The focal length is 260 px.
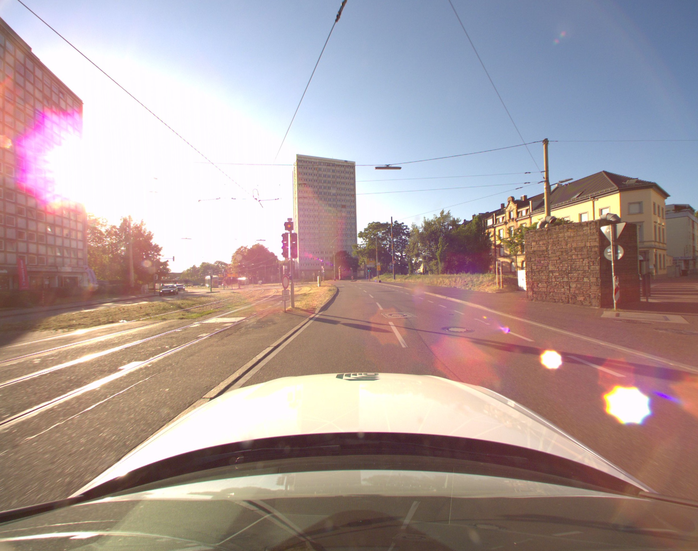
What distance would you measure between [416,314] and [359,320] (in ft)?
8.34

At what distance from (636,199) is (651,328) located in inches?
1551

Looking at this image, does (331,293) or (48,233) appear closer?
(331,293)

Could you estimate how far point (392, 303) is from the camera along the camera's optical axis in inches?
557

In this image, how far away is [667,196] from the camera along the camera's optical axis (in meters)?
36.9

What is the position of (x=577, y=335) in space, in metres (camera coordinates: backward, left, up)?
(-6.26, -5.36, -1.46)

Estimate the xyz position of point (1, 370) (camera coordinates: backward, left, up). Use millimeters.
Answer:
(-4512, 6091, -1644)

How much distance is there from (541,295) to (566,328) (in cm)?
647

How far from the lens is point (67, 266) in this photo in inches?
1536

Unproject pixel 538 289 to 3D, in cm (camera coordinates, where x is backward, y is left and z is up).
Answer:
(-1264, -894, -76)

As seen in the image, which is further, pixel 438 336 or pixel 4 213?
pixel 4 213

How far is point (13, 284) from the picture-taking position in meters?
31.2

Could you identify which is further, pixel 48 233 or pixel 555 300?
pixel 48 233

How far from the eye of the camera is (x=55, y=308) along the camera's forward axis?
19.5 metres

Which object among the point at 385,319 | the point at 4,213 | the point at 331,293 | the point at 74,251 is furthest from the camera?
the point at 74,251

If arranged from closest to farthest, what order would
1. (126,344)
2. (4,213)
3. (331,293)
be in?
(126,344)
(331,293)
(4,213)

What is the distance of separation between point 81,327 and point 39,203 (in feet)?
138

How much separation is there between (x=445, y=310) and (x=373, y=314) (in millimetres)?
3220

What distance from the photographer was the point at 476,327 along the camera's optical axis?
7370 millimetres

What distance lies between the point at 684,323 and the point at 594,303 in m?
3.49

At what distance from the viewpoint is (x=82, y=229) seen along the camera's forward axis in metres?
42.4

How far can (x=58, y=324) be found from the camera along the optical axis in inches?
399

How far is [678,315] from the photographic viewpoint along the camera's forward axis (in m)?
8.47
